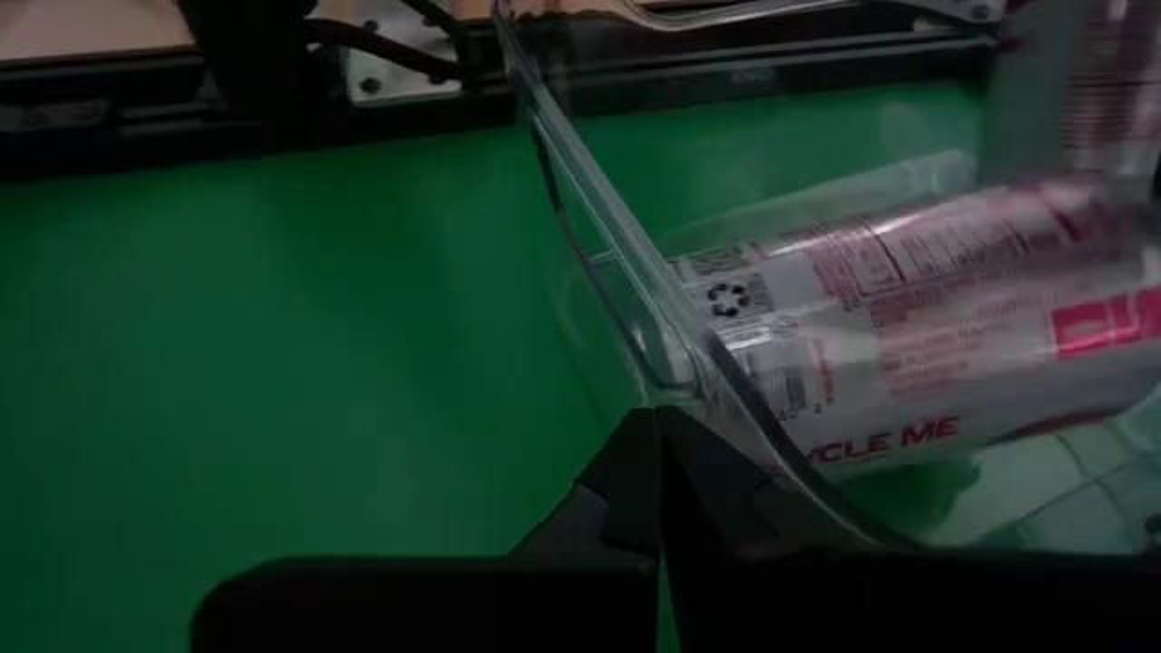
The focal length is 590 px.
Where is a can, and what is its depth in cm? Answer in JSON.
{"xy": [936, 327], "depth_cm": 13.0}
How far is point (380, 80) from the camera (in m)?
0.297
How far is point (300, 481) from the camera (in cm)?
18.5
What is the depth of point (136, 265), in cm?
23.9
